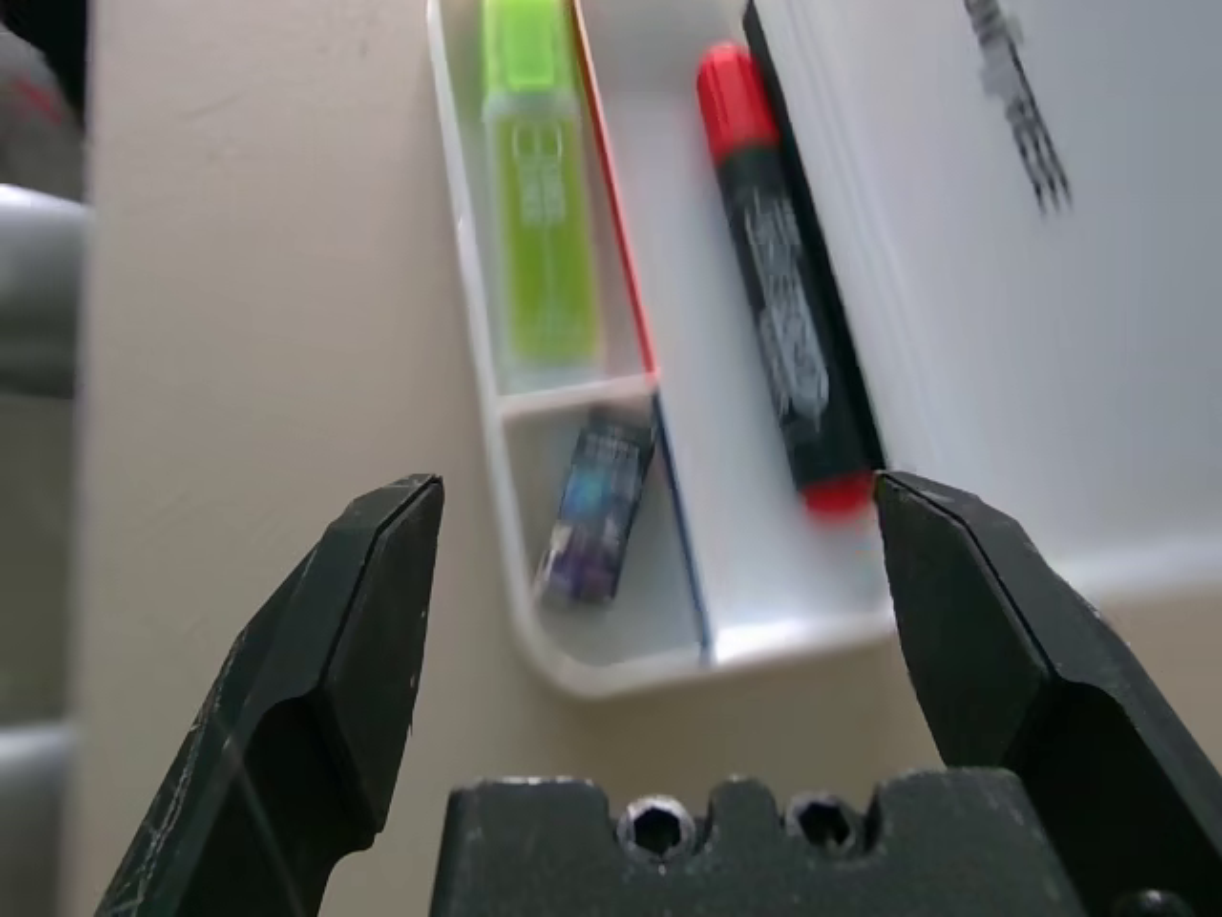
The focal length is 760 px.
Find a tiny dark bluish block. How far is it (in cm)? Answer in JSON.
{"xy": [596, 505], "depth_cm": 16.2}
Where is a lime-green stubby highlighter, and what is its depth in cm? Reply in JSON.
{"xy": [537, 213], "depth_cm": 18.1}
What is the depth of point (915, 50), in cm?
16.2
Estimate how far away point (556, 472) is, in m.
0.178
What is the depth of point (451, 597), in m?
0.170
